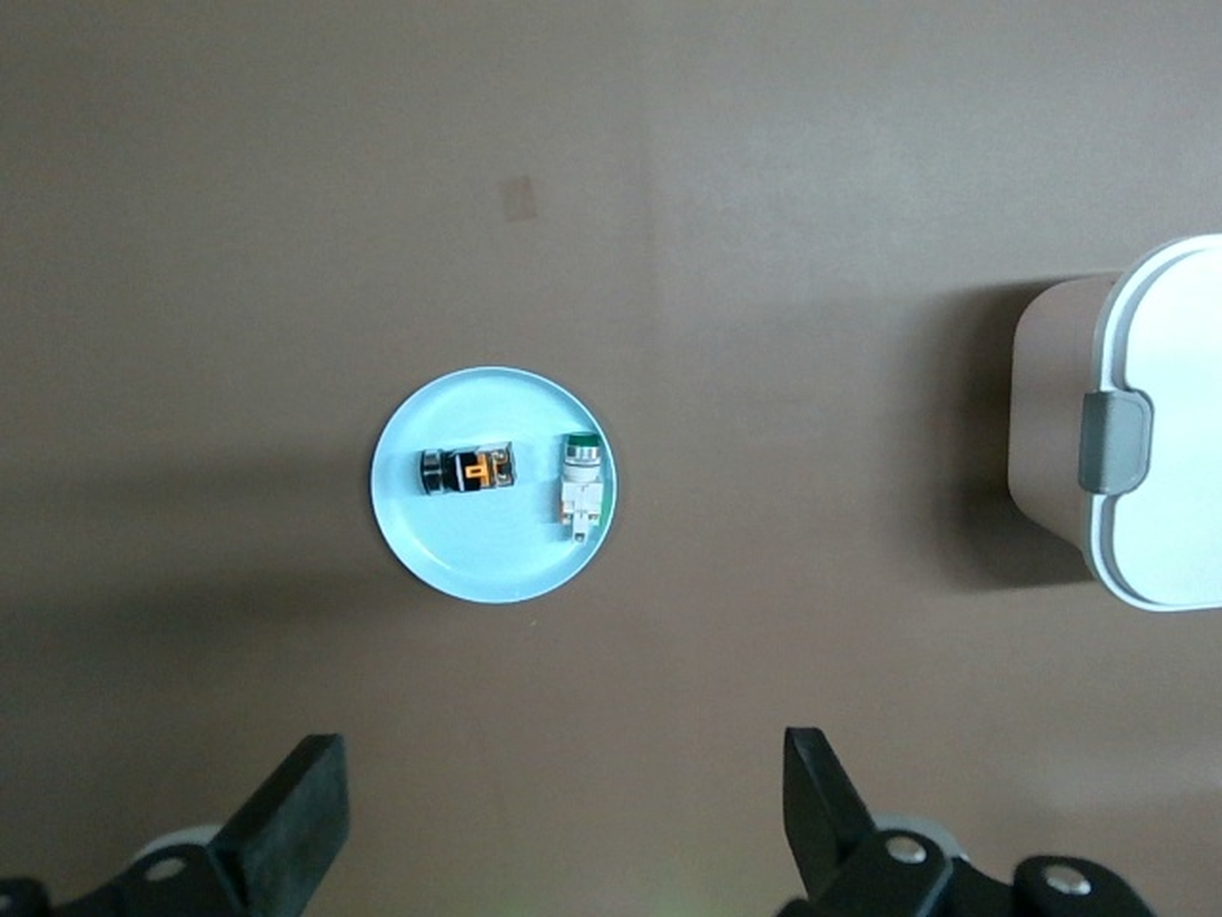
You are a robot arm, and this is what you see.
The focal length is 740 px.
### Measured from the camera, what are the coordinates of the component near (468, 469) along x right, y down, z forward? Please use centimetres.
(-10.9, 0.2, 54.4)

